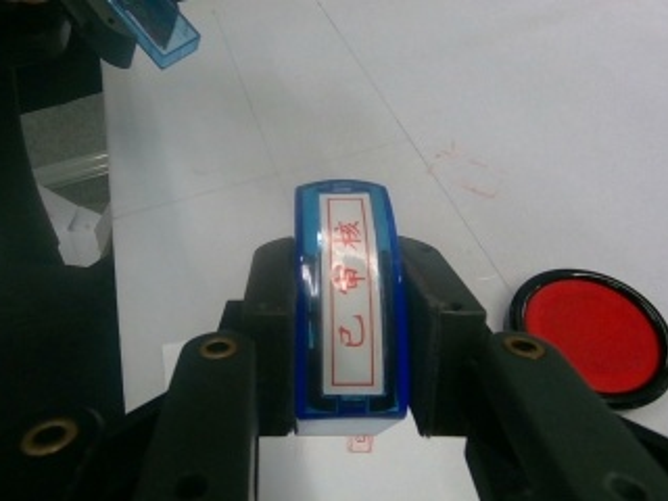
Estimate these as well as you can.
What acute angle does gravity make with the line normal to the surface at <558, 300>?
0°
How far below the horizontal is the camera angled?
56°
